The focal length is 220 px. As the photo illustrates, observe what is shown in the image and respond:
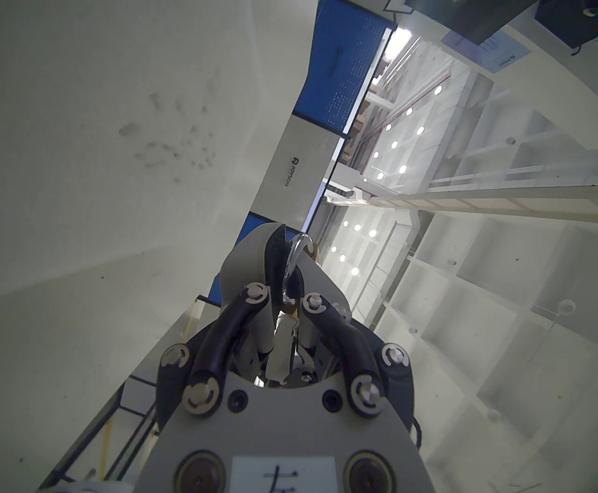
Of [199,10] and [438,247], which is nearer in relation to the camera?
[199,10]

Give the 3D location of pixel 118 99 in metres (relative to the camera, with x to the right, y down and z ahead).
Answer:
(-0.074, -0.063, 0.090)

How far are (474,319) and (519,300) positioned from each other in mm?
780

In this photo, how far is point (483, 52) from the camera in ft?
6.83

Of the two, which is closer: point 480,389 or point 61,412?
point 61,412

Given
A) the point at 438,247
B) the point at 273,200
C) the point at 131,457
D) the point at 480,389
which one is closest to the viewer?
the point at 131,457

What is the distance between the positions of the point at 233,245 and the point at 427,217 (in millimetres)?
6341

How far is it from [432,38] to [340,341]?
11.587 feet

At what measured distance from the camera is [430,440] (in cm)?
382.8

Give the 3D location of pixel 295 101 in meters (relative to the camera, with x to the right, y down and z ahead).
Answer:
(0.011, -0.358, 0.542)

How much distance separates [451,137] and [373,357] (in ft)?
22.34

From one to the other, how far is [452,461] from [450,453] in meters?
0.12

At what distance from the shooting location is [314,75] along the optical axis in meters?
2.49

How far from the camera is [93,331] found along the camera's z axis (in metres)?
0.15

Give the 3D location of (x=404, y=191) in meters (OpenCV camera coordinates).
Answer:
(3.114, -1.509, 6.020)

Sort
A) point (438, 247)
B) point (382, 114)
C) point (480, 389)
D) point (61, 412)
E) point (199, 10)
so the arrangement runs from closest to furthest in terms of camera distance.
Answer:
1. point (199, 10)
2. point (61, 412)
3. point (480, 389)
4. point (438, 247)
5. point (382, 114)

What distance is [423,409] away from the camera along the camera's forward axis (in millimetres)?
4151

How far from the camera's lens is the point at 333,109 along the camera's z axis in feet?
8.44

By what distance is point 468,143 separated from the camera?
471.1cm

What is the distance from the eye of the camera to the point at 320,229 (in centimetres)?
825.6

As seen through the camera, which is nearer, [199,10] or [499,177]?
[199,10]

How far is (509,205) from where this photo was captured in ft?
11.74

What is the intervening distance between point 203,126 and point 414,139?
24.334 feet
